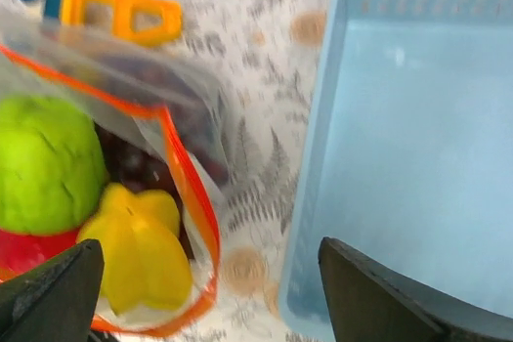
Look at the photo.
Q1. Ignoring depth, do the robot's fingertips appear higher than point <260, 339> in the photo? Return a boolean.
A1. true

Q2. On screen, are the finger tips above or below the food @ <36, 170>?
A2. below

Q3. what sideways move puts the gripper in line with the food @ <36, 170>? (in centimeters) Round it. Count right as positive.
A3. -8

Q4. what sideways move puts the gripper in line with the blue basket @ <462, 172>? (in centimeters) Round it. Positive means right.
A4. 20

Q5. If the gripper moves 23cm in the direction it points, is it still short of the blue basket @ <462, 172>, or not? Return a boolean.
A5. false

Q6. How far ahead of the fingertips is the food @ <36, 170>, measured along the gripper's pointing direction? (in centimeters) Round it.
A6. 5

